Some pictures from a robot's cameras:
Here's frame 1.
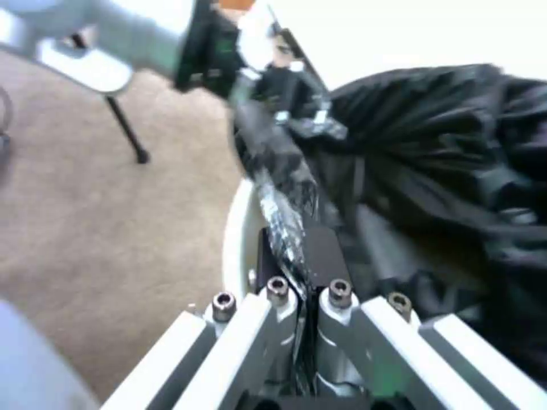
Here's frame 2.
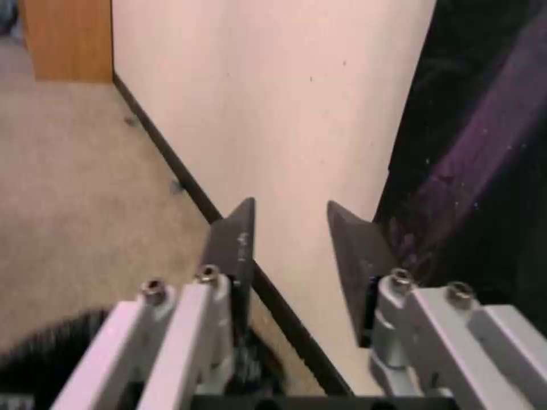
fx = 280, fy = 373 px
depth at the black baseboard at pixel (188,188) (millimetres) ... 952
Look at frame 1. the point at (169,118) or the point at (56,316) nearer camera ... point at (56,316)
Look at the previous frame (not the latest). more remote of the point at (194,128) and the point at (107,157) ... point at (194,128)
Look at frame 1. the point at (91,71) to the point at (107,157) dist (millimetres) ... 593
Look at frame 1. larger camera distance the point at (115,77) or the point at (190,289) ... point at (190,289)
